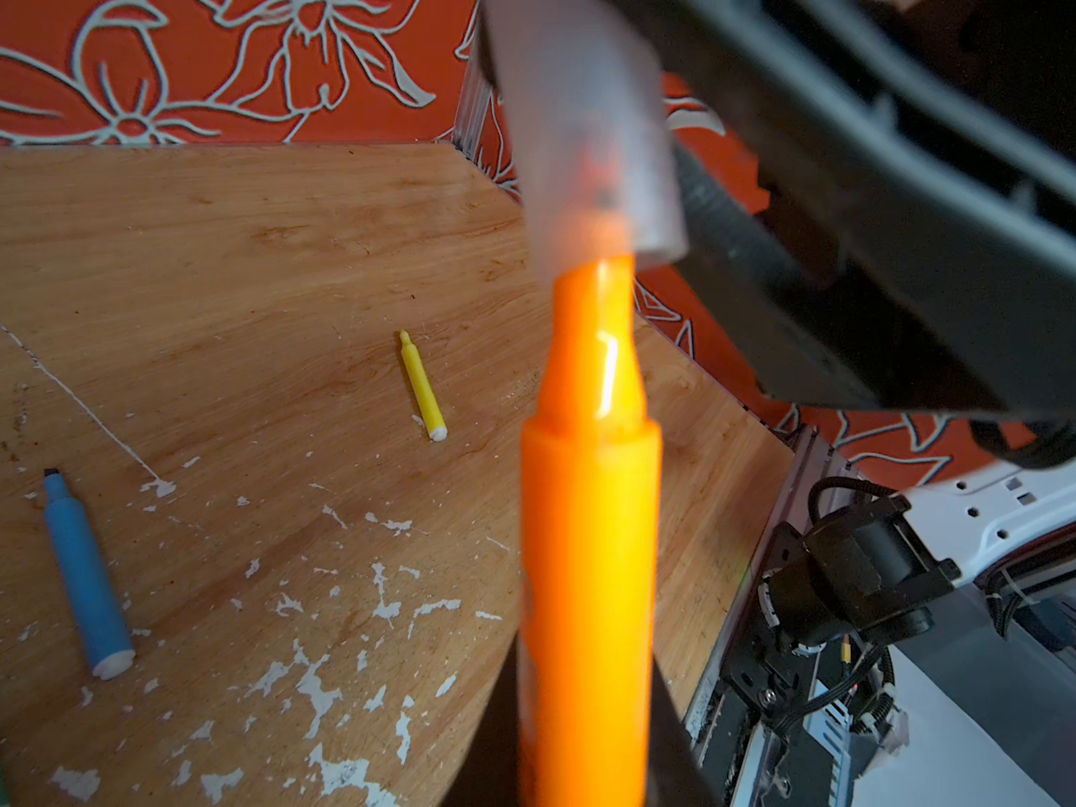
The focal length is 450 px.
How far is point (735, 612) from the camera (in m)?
0.407
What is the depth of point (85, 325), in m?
0.330
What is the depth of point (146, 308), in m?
0.357
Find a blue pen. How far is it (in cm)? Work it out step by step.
Location: (98, 615)
Edge pixels: (51, 469), (117, 675)
Size in pixels = √((117 − 51)² + (675 − 469)²) = 216 px
Actual size ≈ 12.0 cm
Distance from the camera = focal length × actual size / size in pixels = 450 × 12.0 / 216 = 25.0 cm
